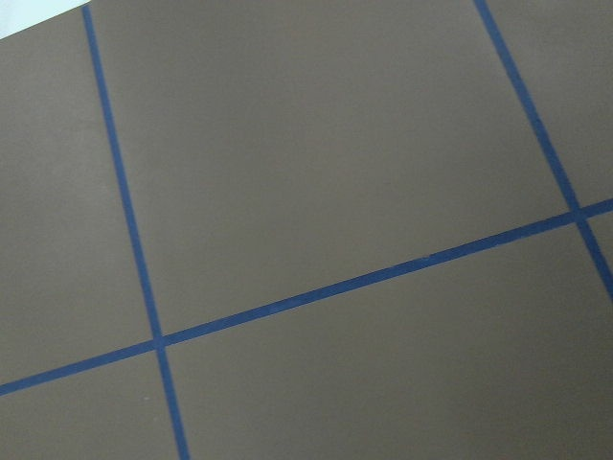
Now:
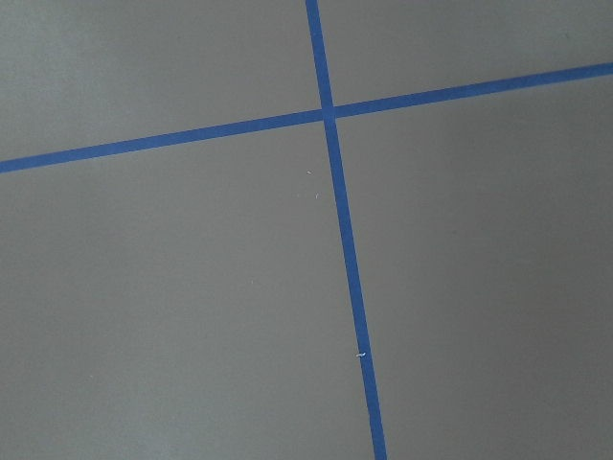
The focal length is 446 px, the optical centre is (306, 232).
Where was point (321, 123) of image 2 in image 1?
[152, 352]
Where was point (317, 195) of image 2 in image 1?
[155, 418]
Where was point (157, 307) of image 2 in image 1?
out of view
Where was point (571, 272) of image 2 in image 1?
out of view
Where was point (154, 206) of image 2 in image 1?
[26, 440]
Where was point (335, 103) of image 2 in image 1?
[164, 333]
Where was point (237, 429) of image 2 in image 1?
out of view
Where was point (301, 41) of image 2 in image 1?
[134, 283]
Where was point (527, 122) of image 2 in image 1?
[326, 330]
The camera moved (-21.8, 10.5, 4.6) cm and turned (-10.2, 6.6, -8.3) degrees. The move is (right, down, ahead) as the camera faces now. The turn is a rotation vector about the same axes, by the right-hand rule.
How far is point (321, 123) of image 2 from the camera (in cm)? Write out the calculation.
Match in image 1: (152, 352)
Lens distortion: small
With the camera's turn undone = (152, 352) rotated by (10.2, -6.6, 8.3) degrees = (87, 246)
Shift in x = 87 - 321 = -234 px
Pixels from centre = 87 - 306 = -219 px
Depth = (focal length * move right - pixels from centre * move ahead) / shift = (446 * (-21.8) - (-219) * 4.6) / (-234) = (-9722.8 - (-1007.4)) / (-234) = -8715.4 / (-234) = 37.2 cm
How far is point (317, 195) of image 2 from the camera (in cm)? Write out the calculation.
Match in image 1: (155, 418)
Lens distortion: small
With the camera's turn undone = (155, 418) rotated by (10.2, -6.6, 8.3) degrees = (85, 310)
Shift in x = 85 - 317 = -232 px
Pixels from centre = 85 - 306 = -221 px
Depth = (focal length * move right - pixels from centre * move ahead) / shift = (446 * (-21.8) - (-221) * 4.6) / (-232) = (-9722.8 - (-1016.6)) / (-232) = -8706.2 / (-232) = 37.5 cm
